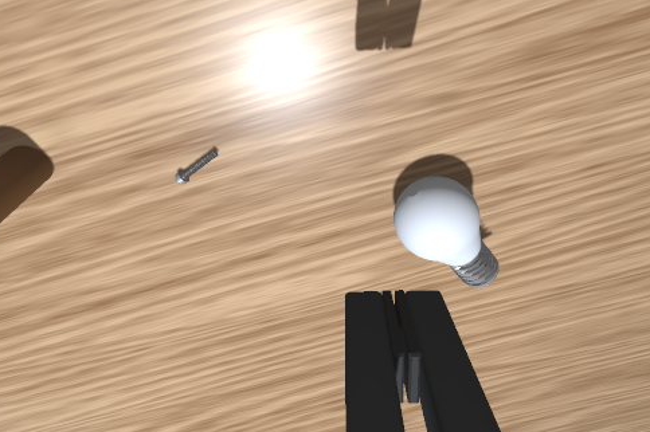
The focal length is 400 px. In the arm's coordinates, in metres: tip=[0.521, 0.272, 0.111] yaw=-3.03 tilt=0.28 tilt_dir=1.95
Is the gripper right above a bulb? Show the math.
Bulb: at (445, 228)
Spot straight below the gripper: (345, 109)
Error right in the picture ~ 0.047 m
Error up in the picture ~ -0.050 m
Picture right, in the arm's axes = (cos(yaw), sin(yaw)) = (cos(-3.03), sin(-3.03)) = (-0.994, -0.111)
Picture up, in the arm's axes = (-sin(yaw), cos(yaw)) = (0.111, -0.994)
Move = error right * picture right + error up * picture up = 0.047 * (-0.994, -0.111) + (-0.050) * (0.111, -0.994) = (-0.052, 0.044) m
Goal = tip + move = (0.521, 0.272) + (-0.052, 0.044) = (0.469, 0.316) m
Distance to move = sqrt((-0.052)**2 + 0.044**2) = 0.068 m
Lined up (within 0.02 m)? 0.068 >= 0.02, so no
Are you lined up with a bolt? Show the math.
Bolt: at (186, 175)
Spot straight below the gripper: (345, 109)
Error right in the picture ~ -0.091 m
Error up in the picture ~ -0.032 m
Picture right, in the arm's axes = (cos(yaw), sin(yaw)) = (cos(-3.03), sin(-3.03)) = (-0.994, -0.111)
Picture up, in the arm's axes = (-sin(yaw), cos(yaw)) = (0.111, -0.994)
Move = error right * picture right + error up * picture up = -0.091 * (-0.994, -0.111) + (-0.032) * (0.111, -0.994) = (0.087, 0.042) m
Goal = tip + move = (0.521, 0.272) + (0.087, 0.042) = (0.608, 0.314) m
Distance to move = sqrt(0.087**2 + 0.042**2) = 0.097 m
Lined up (within 0.02 m)? 0.097 >= 0.02, so no
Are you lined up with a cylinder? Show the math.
Cylinder: at (3, 188)
Spot straight below the gripper: (345, 109)
Error right in the picture ~ -0.165 m
Error up in the picture ~ -0.017 m
Picture right, in the arm's axes = (cos(yaw), sin(yaw)) = (cos(-3.03), sin(-3.03)) = (-0.994, -0.111)
Picture up, in the arm's axes = (-sin(yaw), cos(yaw)) = (0.111, -0.994)
Move = error right * picture right + error up * picture up = -0.165 * (-0.994, -0.111) + (-0.017) * (0.111, -0.994) = (0.162, 0.035) m
Goal = tip + move = (0.521, 0.272) + (0.162, 0.035) = (0.683, 0.307) m
Distance to move = sqrt(0.162**2 + 0.035**2) = 0.166 m
Lined up (within 0.02 m)? 0.166 >= 0.02, so no
